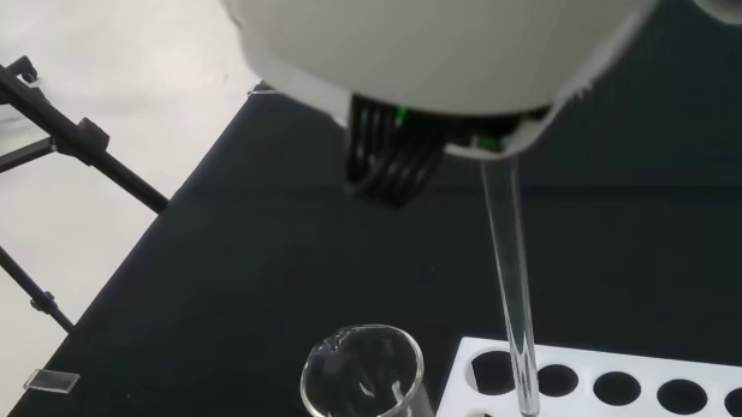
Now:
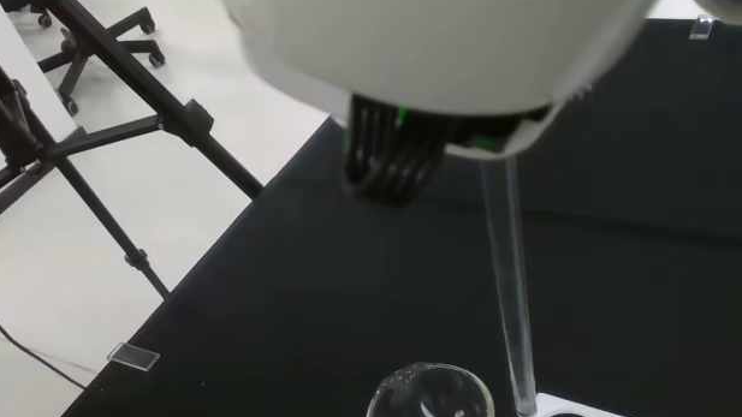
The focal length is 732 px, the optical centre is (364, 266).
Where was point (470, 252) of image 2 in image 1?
[383, 233]
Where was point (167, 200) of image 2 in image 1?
[70, 245]
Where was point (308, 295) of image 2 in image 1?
[228, 294]
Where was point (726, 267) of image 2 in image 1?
[619, 213]
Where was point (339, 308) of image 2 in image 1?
[261, 302]
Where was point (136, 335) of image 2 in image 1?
[51, 361]
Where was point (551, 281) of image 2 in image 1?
[462, 249]
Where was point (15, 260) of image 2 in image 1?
out of view
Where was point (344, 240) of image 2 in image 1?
[258, 239]
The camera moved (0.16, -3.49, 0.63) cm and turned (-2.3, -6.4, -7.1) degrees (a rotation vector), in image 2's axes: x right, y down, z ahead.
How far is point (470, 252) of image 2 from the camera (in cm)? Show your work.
Same point in image 1: (383, 233)
Lens distortion: small
Without the rotation = (383, 233) rotated by (2.3, 6.4, 7.1) degrees = (471, 211)
Shift in y = 211 - 252 = -41 px
Pixels from centre = 211 - 266 = -55 px
Depth = (focal length · move down - pixels from centre · move ahead) / shift = (732 · (-3.49) - (-55) · 0.63) / (-41) = (-2554.68 - (-34.65)) / (-41) = -2520.03 / (-41) = 61.5 cm
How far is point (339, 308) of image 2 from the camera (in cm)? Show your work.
Same point in image 1: (261, 302)
Lens distortion: small
Without the rotation = (261, 302) rotated by (2.3, 6.4, 7.1) degrees = (341, 265)
Shift in y = 265 - 308 = -43 px
Pixels from centre = 265 - 266 = -1 px
Depth = (focal length · move down - pixels from centre · move ahead) / shift = (732 · (-3.49) - (-1) · 0.63) / (-43) = (-2554.68 - (-0.63)) / (-43) = -2554.05 / (-43) = 59.4 cm
